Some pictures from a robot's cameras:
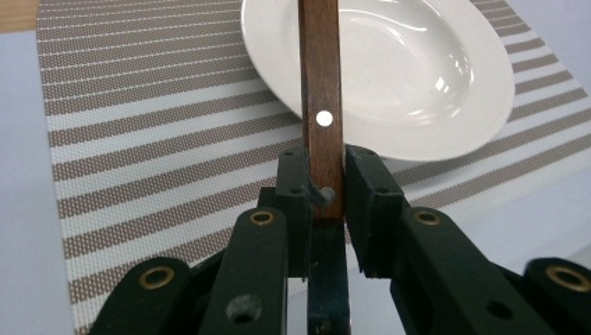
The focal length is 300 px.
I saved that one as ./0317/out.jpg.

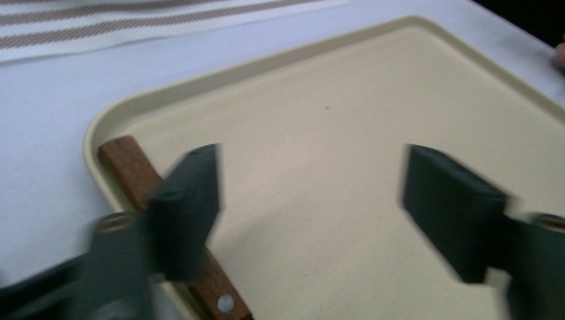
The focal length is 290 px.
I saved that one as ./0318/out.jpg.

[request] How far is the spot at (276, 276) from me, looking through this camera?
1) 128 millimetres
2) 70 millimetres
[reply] 1) 128 millimetres
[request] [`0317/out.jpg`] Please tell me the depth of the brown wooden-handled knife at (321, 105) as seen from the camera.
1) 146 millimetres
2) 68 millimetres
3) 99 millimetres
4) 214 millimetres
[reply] 3) 99 millimetres
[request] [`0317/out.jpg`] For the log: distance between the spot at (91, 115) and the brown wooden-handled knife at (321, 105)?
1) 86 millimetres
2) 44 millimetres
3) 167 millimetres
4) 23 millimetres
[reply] 3) 167 millimetres
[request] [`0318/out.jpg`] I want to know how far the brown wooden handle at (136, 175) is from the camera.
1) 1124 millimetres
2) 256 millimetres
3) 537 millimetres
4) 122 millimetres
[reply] 4) 122 millimetres
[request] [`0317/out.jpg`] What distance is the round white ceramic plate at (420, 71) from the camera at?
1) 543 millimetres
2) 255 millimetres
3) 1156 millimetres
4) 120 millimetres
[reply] 2) 255 millimetres
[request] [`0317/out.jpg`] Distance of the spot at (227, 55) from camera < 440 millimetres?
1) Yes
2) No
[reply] 1) Yes
